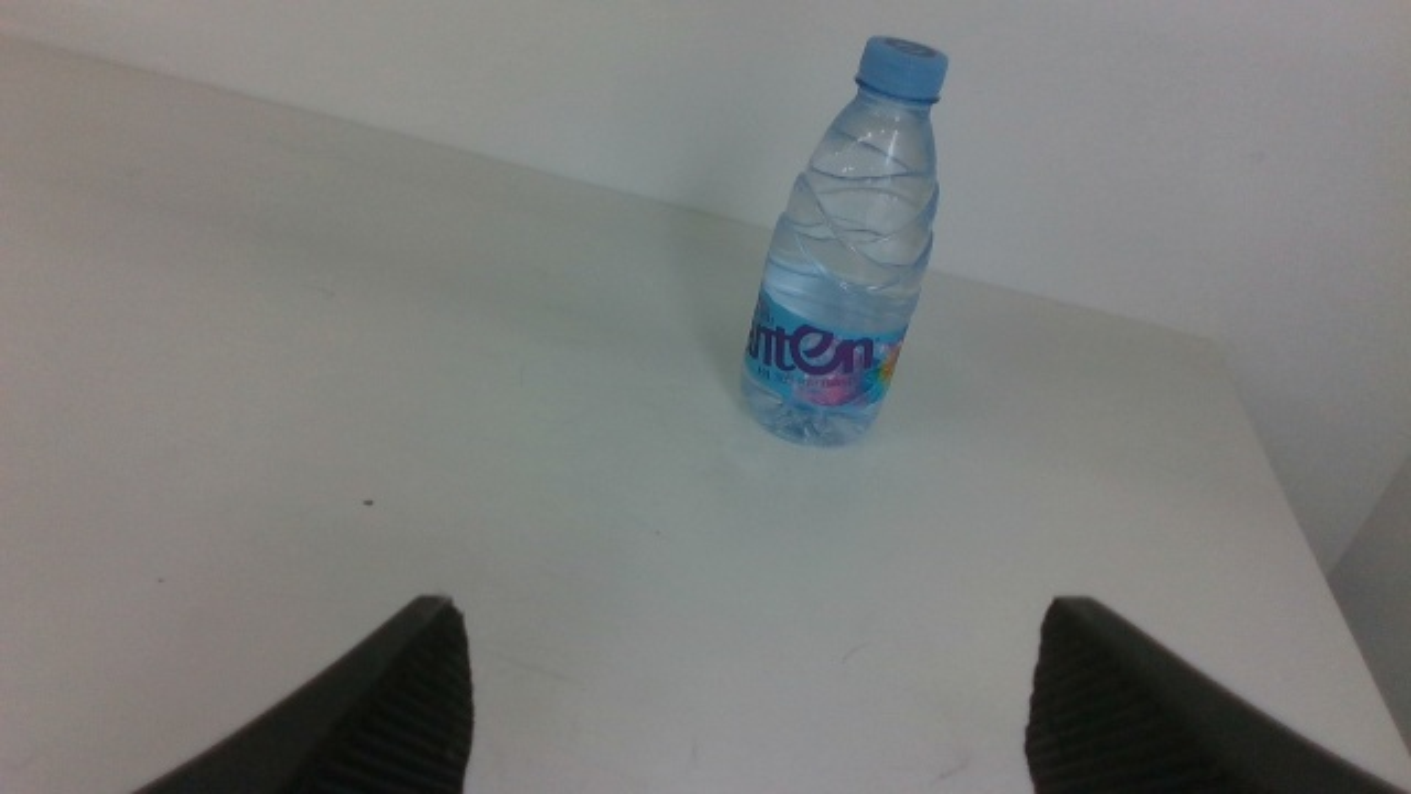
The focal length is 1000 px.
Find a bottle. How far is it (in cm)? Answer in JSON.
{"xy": [849, 250], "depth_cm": 38.1}
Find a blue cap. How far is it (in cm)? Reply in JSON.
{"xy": [905, 67], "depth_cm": 35.4}
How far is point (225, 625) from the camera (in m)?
0.297
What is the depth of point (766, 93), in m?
0.595
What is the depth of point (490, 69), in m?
0.621
